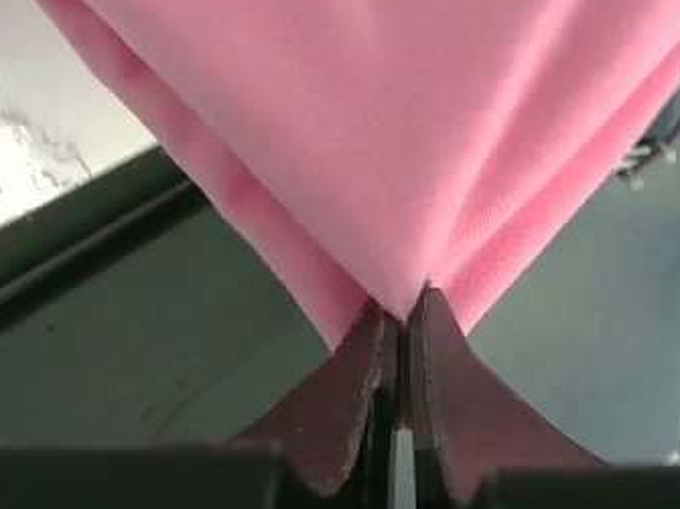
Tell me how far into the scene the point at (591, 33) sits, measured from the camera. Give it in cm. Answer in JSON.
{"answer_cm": 16.8}

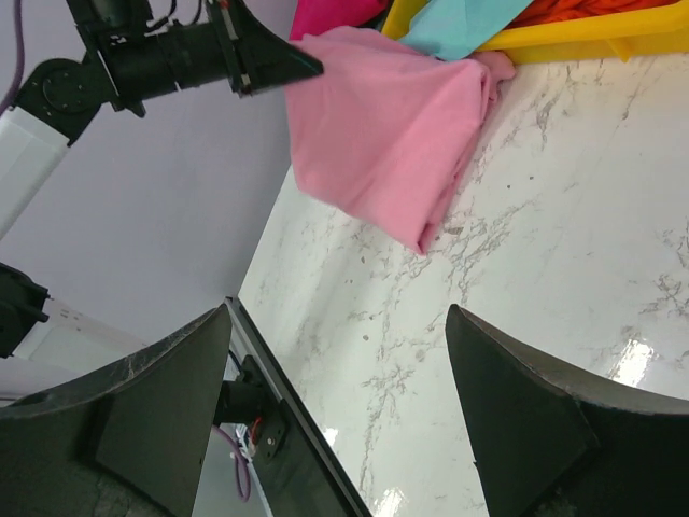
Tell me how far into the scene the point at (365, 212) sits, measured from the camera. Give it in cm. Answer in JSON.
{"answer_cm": 51.0}

